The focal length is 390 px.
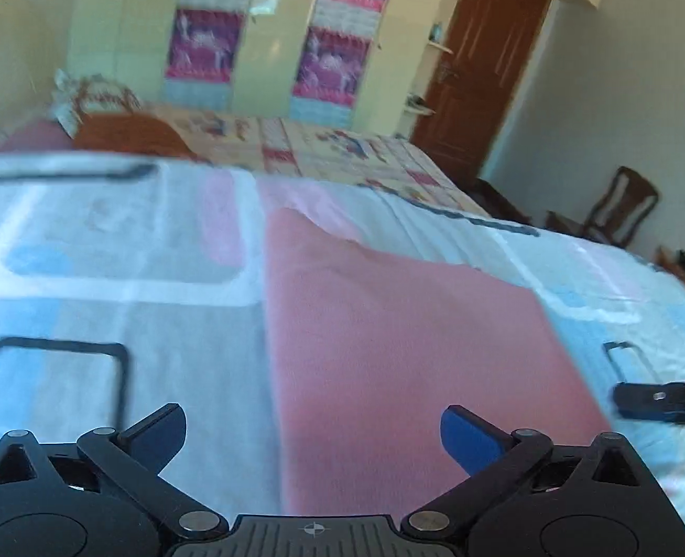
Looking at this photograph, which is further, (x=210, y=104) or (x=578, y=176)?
(x=578, y=176)

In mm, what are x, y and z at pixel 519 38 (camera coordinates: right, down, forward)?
(1473, -2001, 2552)

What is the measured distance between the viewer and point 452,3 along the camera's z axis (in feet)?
7.427

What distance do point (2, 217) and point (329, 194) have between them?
359mm

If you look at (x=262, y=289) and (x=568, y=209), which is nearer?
(x=262, y=289)

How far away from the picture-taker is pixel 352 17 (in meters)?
1.877

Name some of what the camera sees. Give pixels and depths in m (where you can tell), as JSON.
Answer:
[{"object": "pink garment", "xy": [399, 349]}, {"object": "patterned quilt", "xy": [330, 148], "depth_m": 1.549}]

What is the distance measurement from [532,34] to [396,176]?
7.911 feet

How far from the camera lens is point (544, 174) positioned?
279.3 centimetres

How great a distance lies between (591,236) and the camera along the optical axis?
229.3cm

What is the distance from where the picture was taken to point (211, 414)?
203 millimetres

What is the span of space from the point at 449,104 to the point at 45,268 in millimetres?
3150

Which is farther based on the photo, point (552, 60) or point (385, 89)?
point (552, 60)

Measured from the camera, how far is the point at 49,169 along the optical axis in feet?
1.125

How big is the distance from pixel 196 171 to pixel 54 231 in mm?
184

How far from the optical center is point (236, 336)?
254mm

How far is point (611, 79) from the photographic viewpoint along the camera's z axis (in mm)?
2084

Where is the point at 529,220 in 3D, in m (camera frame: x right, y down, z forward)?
(1.526, -0.495, 2.933)
